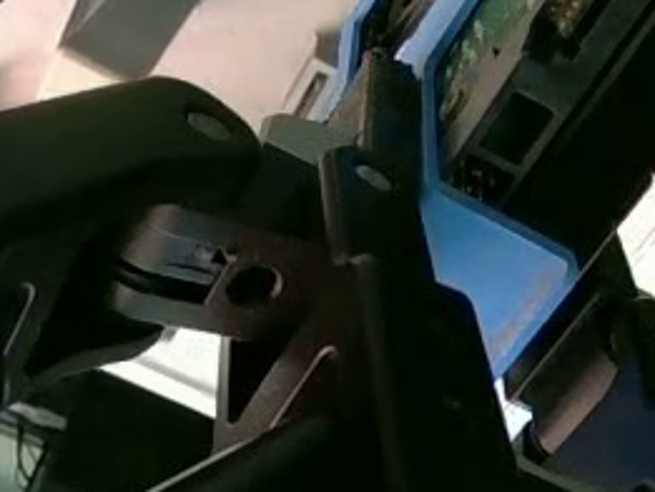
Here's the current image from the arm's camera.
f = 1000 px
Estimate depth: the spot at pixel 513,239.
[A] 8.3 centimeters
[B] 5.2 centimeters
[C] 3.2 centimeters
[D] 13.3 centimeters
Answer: [D] 13.3 centimeters
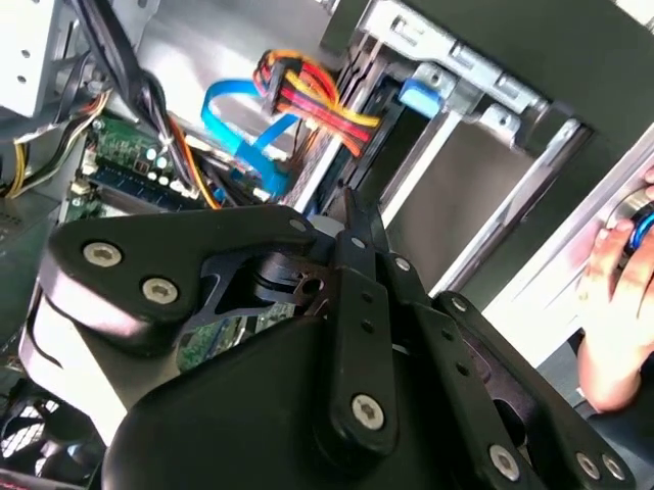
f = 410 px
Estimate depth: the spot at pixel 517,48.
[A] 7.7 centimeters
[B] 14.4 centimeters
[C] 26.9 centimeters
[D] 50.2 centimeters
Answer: [B] 14.4 centimeters
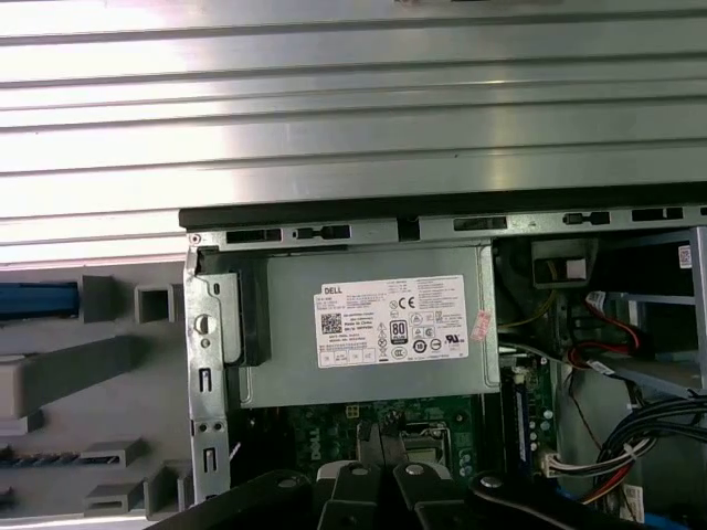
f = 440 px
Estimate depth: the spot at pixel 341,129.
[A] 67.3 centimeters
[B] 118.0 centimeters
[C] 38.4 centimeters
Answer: [C] 38.4 centimeters
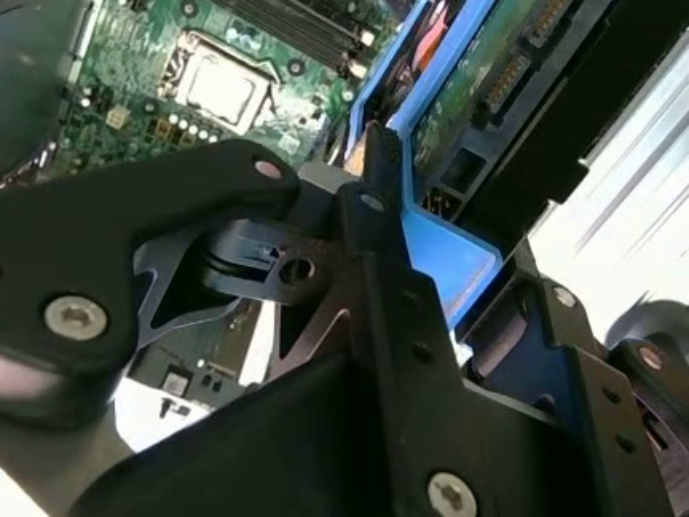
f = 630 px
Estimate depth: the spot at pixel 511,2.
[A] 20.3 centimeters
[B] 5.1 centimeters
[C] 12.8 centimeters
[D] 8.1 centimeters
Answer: [C] 12.8 centimeters
